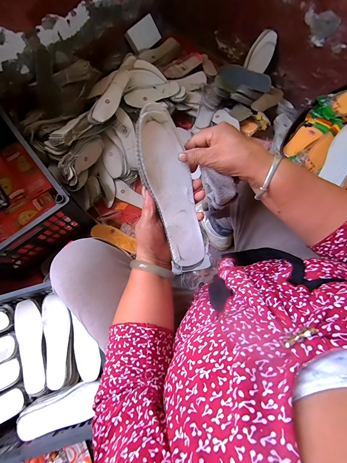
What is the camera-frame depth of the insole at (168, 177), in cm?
33.9
